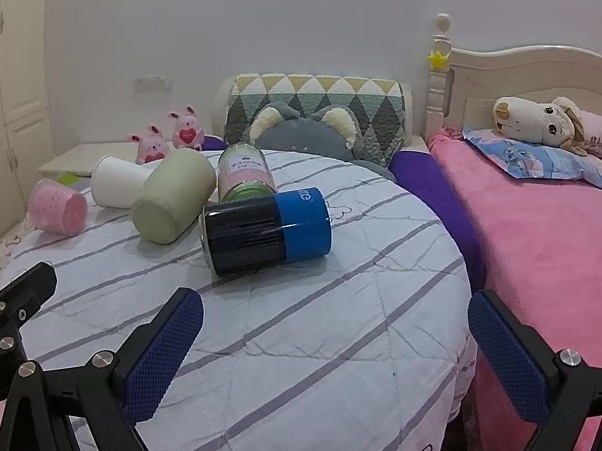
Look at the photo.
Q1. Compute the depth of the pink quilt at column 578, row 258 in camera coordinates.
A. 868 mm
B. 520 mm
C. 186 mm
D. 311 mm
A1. B

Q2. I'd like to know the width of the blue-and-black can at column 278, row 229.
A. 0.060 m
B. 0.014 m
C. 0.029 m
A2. A

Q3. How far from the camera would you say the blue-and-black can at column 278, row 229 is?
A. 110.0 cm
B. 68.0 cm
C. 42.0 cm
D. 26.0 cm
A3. D

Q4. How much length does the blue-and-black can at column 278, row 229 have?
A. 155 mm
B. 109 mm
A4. B

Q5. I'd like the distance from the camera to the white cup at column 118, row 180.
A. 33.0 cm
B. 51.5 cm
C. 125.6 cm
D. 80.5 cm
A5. A

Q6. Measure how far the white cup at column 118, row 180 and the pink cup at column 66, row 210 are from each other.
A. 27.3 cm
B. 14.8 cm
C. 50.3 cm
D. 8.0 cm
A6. D

